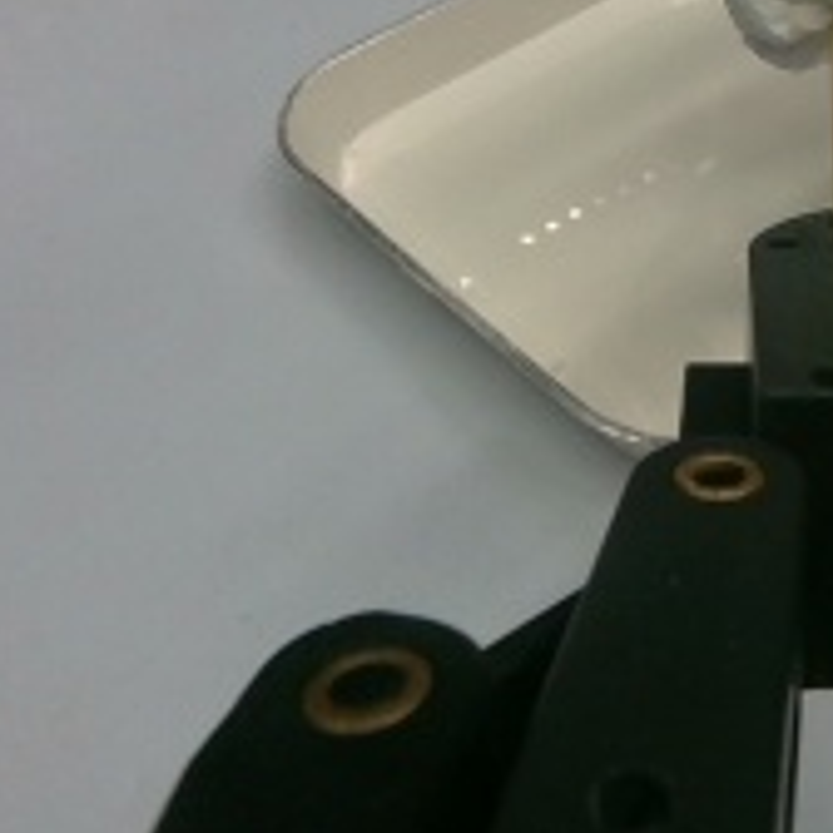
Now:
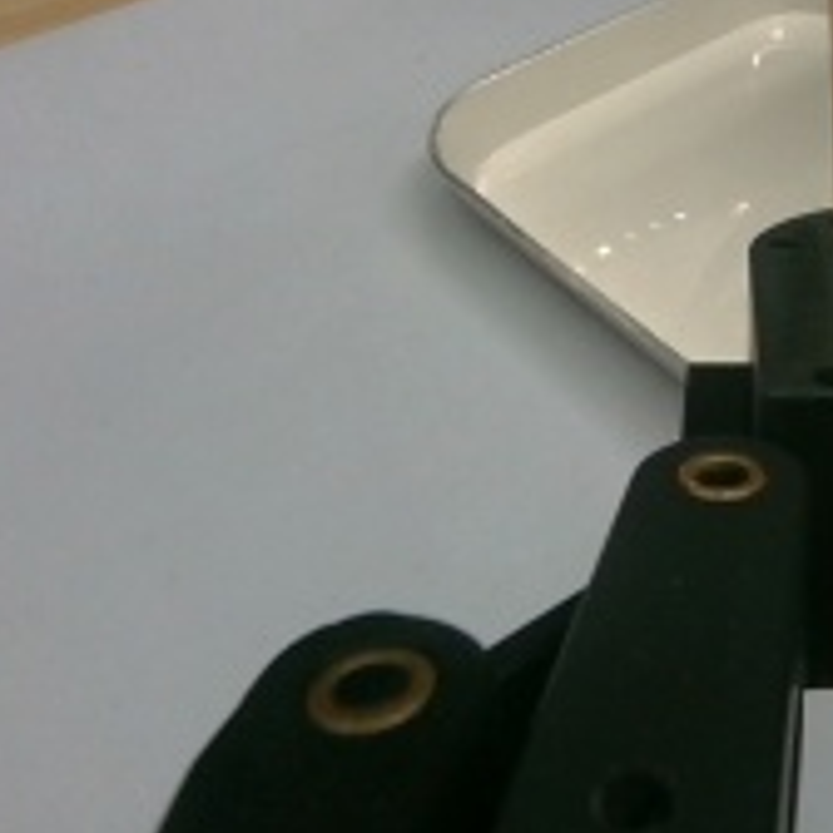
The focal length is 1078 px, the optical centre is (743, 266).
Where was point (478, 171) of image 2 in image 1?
[341, 155]
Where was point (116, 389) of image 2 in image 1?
out of view
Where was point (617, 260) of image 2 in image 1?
[489, 251]
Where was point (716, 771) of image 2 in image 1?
on the gripper
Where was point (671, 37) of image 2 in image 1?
out of view
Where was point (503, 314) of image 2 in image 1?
[360, 319]
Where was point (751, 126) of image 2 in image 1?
[646, 92]
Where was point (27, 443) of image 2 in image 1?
out of view
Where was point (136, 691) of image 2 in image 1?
out of view
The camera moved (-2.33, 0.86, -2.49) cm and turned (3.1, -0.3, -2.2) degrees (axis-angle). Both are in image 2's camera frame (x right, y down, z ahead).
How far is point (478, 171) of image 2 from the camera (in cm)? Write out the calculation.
In image 1: (341, 155)
Lens distortion: small
With the camera's turn undone = (341, 155) rotated by (-3.1, 0.3, 2.2) degrees = (353, 199)
Shift in x = 353 - 478 = -125 px
Pixels from centre = 353 - 743 = -390 px
Depth = (focal length * move right - pixels from centre * move ahead) / shift = (1078 * (-2.33) - (-390) * (-2.49)) / (-125) = (-2511.74 - 971.1) / (-125) = -3482.84 / (-125) = 27.9 cm
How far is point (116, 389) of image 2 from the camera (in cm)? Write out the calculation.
In image 1: out of view, so can't triangulate
Depth by eye: about 22.6 cm
